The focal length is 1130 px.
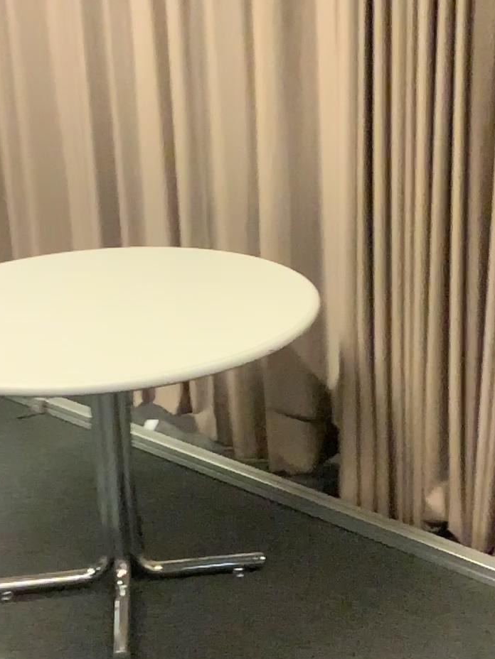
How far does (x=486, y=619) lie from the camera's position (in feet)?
8.49

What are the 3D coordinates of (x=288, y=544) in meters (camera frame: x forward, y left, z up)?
(2.95, -0.11, -0.55)

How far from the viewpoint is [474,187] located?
8.41ft

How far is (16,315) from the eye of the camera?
2491mm

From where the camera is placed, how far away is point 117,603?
2.50 m

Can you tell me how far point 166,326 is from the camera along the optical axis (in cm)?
240

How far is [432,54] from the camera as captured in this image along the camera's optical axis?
2.55 meters

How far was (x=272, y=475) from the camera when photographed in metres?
3.30

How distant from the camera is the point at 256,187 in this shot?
307 centimetres

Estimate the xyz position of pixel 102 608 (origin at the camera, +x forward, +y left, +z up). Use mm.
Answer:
(2689, 340, -652)

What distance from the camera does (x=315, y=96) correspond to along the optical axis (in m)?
2.88

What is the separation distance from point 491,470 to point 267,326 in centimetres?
75

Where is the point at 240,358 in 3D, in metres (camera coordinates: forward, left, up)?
(2.26, 0.01, -0.06)
